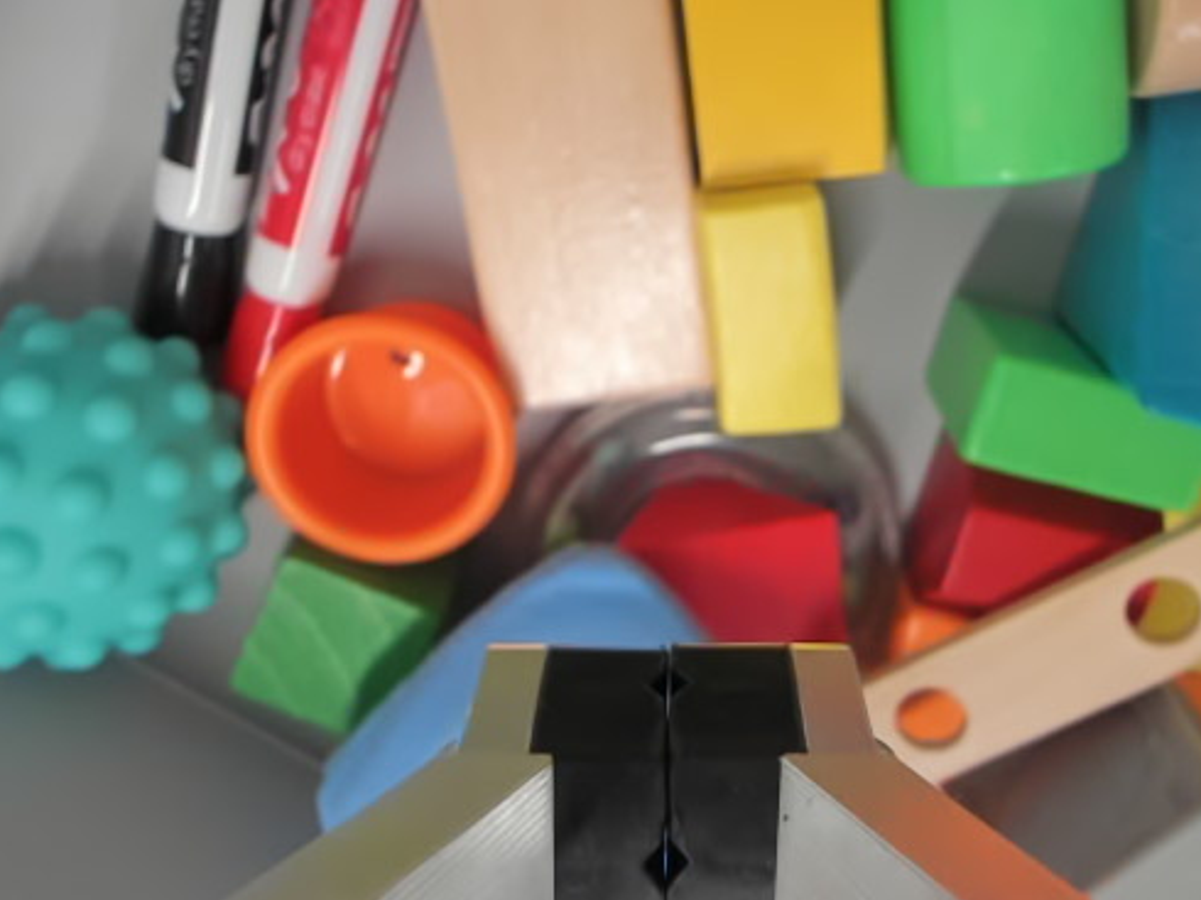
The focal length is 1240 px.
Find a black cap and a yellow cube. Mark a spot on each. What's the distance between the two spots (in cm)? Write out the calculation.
Black cap: at (189, 283), depth: about 25.0 cm
Yellow cube: at (783, 20), depth: about 21.7 cm
Difference across the image: about 12.5 cm
Depth difference = 25.0 - 21.7 = 3.3 cm
Straight-line distance = sqrt(difference across the image^2 + depth difference^2) = sqrt(12.5^2 + 3.3^2) = 12.9 cm
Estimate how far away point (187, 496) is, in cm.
22.9
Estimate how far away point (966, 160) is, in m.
0.221
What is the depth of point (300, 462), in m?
0.249
